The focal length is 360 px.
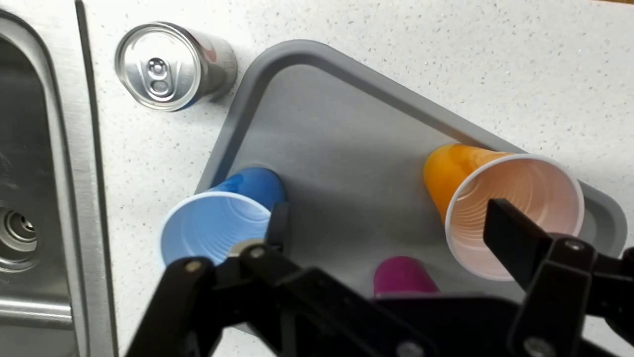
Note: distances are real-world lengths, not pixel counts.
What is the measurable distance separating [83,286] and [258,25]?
1.106 ft

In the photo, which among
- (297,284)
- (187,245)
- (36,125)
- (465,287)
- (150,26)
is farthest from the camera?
(36,125)

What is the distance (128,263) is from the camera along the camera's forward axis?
39.0 cm

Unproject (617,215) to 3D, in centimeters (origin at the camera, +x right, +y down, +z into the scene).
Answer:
(29.8, 4.2, 36.2)

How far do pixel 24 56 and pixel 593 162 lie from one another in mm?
549

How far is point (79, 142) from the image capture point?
34.8 cm

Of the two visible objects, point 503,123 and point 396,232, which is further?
point 396,232

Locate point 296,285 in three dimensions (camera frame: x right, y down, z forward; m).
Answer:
(-0.006, 0.028, 0.091)

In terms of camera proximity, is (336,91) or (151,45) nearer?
(151,45)

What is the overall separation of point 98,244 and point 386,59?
347mm

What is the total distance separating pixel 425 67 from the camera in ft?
1.079

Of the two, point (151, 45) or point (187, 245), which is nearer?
point (151, 45)

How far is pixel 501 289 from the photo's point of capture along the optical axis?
1.312 ft

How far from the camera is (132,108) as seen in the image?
1.115 feet

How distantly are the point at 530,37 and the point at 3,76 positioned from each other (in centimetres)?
59.4

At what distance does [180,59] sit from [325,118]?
5.83 inches

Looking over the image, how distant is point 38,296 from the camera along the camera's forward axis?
21.18 inches

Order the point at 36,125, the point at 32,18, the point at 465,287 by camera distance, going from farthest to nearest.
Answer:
the point at 36,125 > the point at 465,287 > the point at 32,18

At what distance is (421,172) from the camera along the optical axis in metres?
0.358

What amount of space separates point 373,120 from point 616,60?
224 mm

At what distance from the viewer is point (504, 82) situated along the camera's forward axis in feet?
1.092

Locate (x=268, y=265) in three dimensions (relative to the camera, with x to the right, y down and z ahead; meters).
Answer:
(-0.015, 0.026, 0.105)

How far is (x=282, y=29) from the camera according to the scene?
12.54 inches
